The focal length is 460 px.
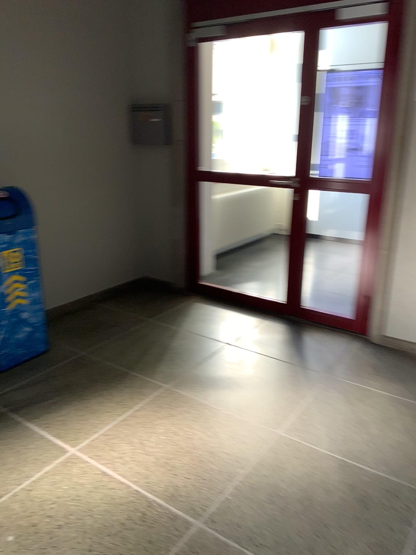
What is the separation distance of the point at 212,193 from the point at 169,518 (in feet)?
10.6

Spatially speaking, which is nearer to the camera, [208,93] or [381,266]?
[381,266]

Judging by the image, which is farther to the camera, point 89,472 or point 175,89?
point 175,89

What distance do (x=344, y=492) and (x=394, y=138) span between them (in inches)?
82.0

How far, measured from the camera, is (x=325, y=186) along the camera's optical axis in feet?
10.9

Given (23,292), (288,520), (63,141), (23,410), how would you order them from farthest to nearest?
(63,141), (23,292), (23,410), (288,520)

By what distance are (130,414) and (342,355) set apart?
1469mm

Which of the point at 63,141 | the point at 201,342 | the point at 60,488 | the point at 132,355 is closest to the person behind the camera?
the point at 60,488

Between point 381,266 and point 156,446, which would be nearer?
point 156,446

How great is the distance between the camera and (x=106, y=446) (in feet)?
7.14

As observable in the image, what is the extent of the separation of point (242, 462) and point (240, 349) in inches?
44.2

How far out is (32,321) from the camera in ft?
9.57

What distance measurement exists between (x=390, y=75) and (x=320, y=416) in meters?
2.07

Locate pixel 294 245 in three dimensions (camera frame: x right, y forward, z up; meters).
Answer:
(0.65, 3.51, 0.23)

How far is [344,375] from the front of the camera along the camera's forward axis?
282cm

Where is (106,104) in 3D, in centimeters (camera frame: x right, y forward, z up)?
(-83, 374, 139)

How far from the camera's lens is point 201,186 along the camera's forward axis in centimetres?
416

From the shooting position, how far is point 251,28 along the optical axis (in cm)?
329

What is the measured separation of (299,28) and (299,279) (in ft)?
5.85

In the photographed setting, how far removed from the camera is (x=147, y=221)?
4273 mm

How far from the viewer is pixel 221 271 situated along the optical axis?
4918mm

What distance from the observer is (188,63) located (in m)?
3.66

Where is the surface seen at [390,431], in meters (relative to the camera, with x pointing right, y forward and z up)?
(0.90, 2.30, -0.77)
